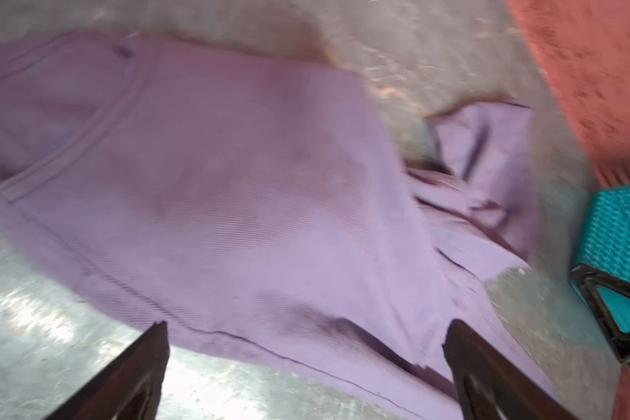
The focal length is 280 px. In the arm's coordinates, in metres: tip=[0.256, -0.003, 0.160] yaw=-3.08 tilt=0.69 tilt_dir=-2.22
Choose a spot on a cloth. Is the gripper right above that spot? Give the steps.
Cloth: pixel (253, 245)
Going straight down, the gripper lands at: (237, 265)
Gap right in the picture ≈ 0.008 m
Gap up in the picture ≈ 0.013 m
Picture right, in the arm's axes = (cos(yaw), sin(yaw)) = (cos(-3.08), sin(-3.08)) = (-0.998, -0.062)
Picture up, in the arm's axes = (-sin(yaw), cos(yaw)) = (0.062, -0.998)
Move = gap right * picture right + gap up * picture up = 0.008 * (-0.998, -0.062) + 0.013 * (0.062, -0.998) = (-0.007, -0.013) m
New position = tip + move = (0.256, -0.003) + (-0.007, -0.013) = (0.249, -0.016) m
Length of the move = sqrt((-0.007)^2 + (-0.013)^2) = 0.015 m
Lined up (within 0.02 m)? 0.015 < 0.02, so yes
